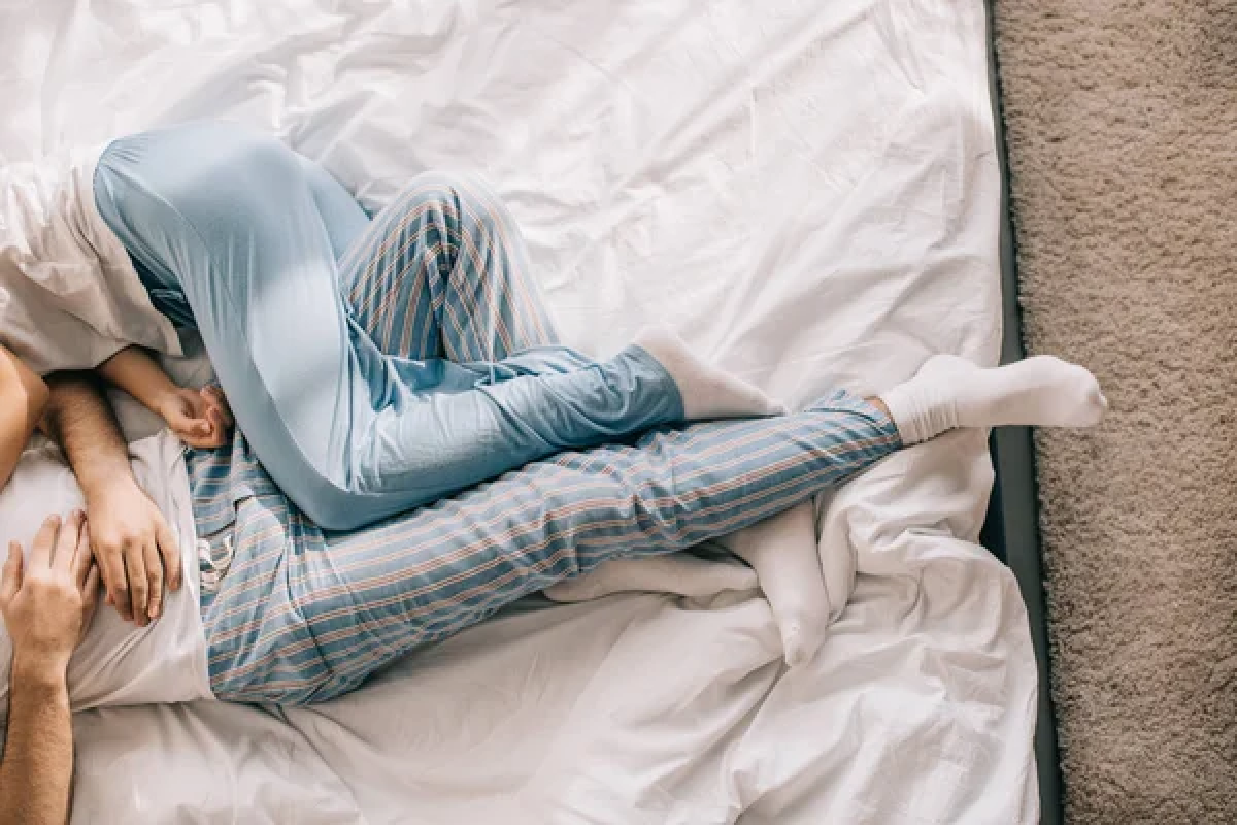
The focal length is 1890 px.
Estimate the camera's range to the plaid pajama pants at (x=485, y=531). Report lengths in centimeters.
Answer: 252
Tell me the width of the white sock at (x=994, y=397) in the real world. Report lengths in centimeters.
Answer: 8
